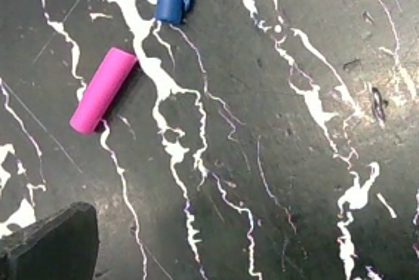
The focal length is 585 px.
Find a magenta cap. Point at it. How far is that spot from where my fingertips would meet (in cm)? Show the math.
Where the fingertips would meet: at (257, 214), depth ≈ 14.9 cm
Magenta cap: at (104, 89), depth ≈ 25.2 cm
Ahead = object depth − fingertip depth = 25.2 − 14.9 = 10.3 cm
Right of the fingertips ≈ -7.2 cm
Down from the fingertips ≈ -4.3 cm
Straight-line distance = √(ahead² + right² + down²) = √(10.3² + (-7.2)² + (-4.3)²) = 13.3 cm
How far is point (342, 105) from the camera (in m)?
0.232
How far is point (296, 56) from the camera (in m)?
0.237
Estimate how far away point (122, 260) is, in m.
0.261
